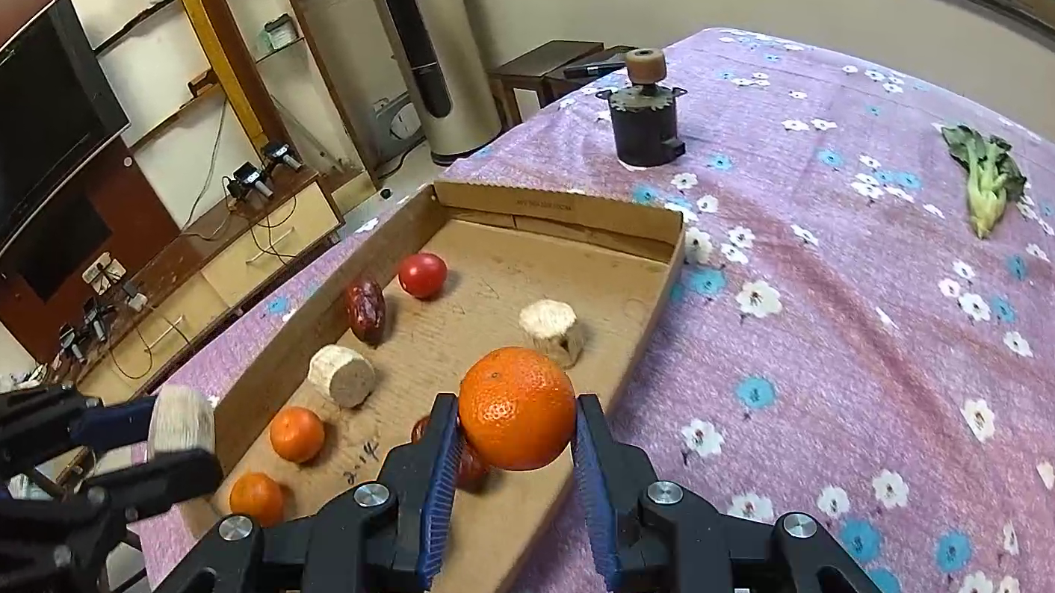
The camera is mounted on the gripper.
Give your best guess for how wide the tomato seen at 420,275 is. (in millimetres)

Maybe 32 mm.

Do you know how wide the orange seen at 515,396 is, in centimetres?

2.9 cm wide.

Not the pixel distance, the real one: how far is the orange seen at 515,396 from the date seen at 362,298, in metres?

Best guess: 0.211 m.

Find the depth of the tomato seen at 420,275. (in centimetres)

Looks like 29.9 cm.

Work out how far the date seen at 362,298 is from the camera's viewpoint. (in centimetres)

29.2 cm from the camera.

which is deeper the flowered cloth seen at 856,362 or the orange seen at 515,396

That would be the flowered cloth.

